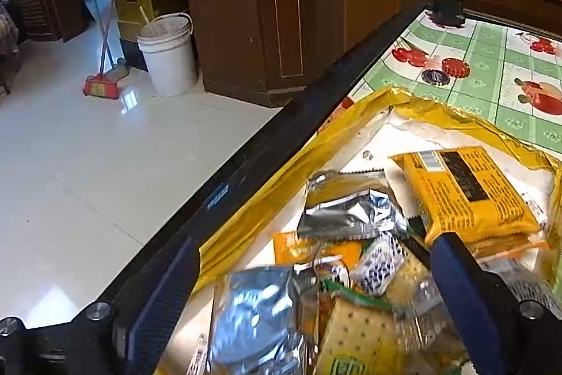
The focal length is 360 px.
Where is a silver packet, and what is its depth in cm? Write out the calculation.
Location: (346, 204)
Edges: (305, 205), (397, 204)
Apparent span = sqrt((397 - 305)^2 + (205 - 204)^2) = 92 px
True span ≈ 5.7 cm
Distance = focal length * true span / apparent span = 360 * 5.7 / 92 = 22.3 cm
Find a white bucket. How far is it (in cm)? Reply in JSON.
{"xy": [163, 40], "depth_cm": 164.9}
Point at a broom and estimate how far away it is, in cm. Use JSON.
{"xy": [99, 84], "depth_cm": 186.6}
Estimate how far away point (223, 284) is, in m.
0.187
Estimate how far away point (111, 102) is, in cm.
184.2
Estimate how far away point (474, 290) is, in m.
0.080
